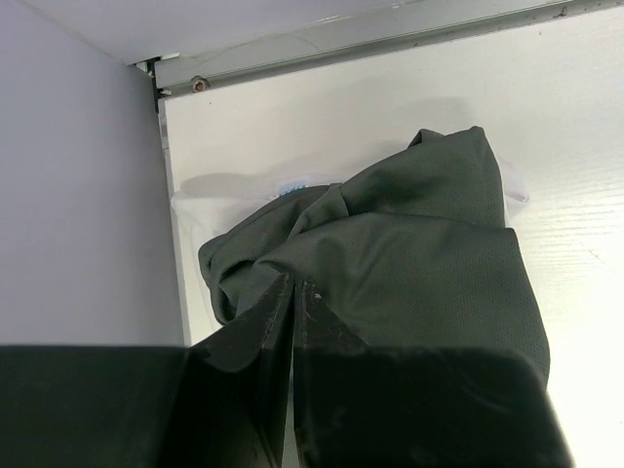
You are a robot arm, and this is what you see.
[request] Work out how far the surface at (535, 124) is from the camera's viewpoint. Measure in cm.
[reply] Its depth is about 22.2 centimetres.
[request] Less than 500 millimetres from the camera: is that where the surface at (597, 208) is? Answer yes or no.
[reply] yes
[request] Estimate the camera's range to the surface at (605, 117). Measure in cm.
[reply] 21.3 centimetres, roughly.
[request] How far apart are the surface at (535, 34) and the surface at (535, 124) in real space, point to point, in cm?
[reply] Approximately 5.2 centimetres.
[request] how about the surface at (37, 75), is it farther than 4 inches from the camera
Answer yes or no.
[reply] yes
